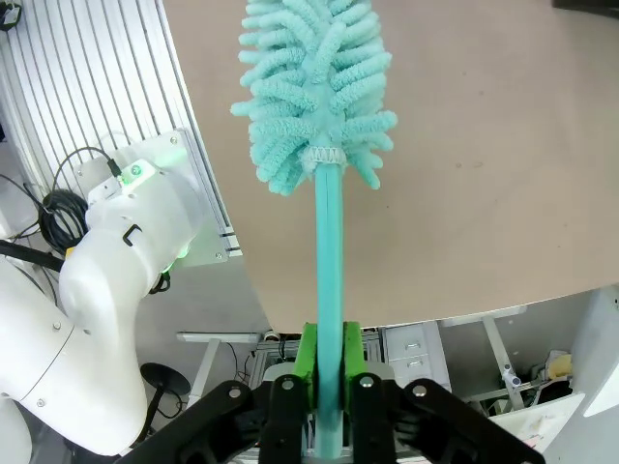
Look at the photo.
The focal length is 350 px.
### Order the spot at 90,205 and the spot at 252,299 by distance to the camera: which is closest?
The spot at 90,205, I think.

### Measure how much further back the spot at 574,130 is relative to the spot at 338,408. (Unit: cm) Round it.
By about 18 centimeters.

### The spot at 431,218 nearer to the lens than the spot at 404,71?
No

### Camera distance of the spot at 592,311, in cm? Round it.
That's 156 centimeters.

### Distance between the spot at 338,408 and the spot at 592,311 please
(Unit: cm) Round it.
Roughly 225 centimeters.

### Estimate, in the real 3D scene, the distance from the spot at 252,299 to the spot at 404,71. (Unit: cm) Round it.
About 157 centimeters.

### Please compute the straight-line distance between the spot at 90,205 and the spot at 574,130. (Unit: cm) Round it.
Around 74 centimeters, point to point.

